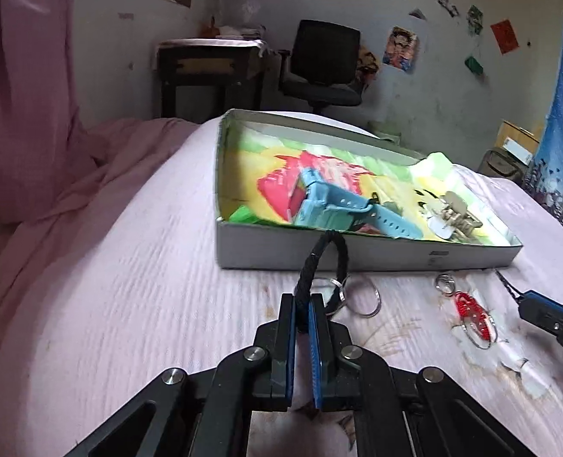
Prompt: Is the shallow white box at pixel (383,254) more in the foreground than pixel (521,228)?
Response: yes

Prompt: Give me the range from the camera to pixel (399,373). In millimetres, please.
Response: about 68 millimetres

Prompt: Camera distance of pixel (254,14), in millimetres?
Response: about 1497 millimetres

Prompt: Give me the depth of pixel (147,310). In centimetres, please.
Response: about 13.0 centimetres

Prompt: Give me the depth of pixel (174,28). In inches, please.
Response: about 33.8 inches

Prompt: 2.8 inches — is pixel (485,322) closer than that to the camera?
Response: no

